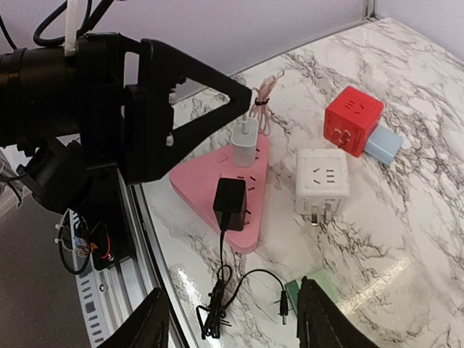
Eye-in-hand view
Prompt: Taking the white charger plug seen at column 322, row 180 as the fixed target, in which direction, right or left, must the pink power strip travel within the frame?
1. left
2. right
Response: 2. right

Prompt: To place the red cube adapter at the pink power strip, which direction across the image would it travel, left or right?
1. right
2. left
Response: 2. left

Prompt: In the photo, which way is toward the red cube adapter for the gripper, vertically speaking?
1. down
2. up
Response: 2. up

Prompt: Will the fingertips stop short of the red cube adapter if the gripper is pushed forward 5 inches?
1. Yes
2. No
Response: 1. Yes

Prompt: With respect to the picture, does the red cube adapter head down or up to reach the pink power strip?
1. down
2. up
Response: 1. down

